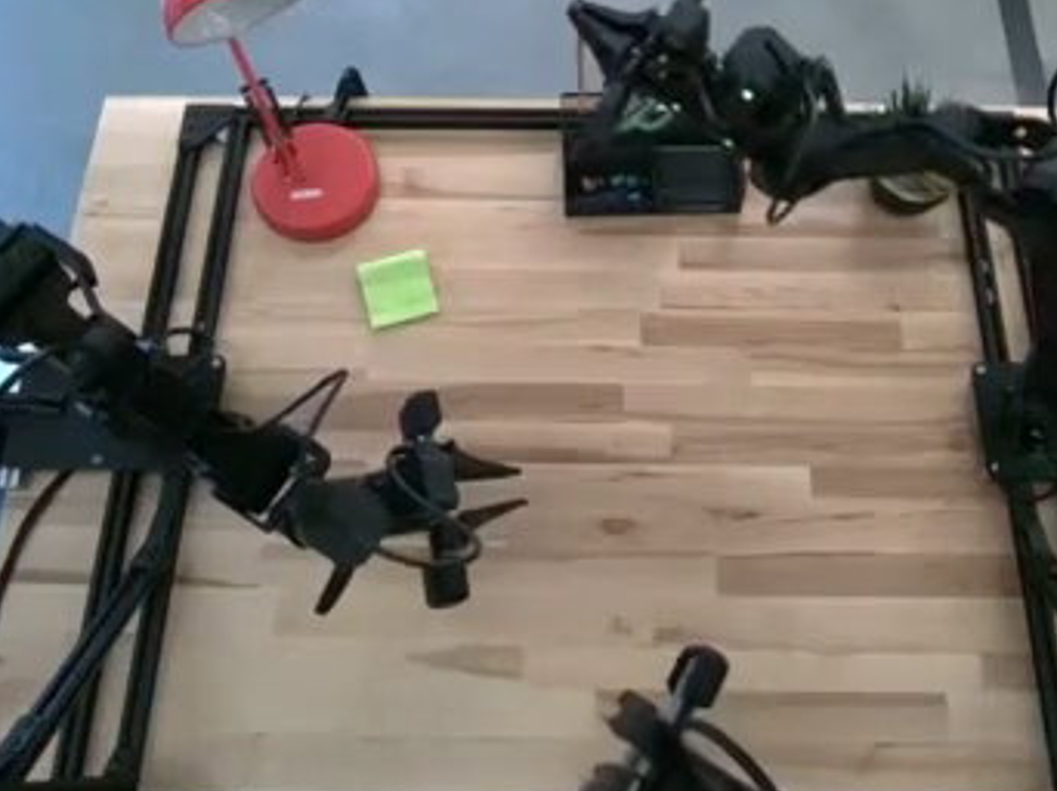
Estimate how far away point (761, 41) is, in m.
0.850
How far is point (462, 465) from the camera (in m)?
0.882
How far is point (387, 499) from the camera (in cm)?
84.2
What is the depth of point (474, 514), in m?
0.872
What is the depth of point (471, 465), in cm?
89.6
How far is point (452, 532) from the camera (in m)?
0.859
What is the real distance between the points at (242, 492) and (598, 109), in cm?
44.1
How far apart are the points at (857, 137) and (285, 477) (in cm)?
55.8
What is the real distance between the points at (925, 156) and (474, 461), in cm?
47.0
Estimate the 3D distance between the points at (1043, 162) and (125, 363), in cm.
68.0
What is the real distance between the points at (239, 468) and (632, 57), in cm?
50.2
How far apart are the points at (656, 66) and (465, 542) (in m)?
0.451
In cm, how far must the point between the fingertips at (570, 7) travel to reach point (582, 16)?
1.9
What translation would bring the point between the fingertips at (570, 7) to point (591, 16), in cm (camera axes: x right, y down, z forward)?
2.1, 1.0, -0.4
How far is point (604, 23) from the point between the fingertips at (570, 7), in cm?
3.6
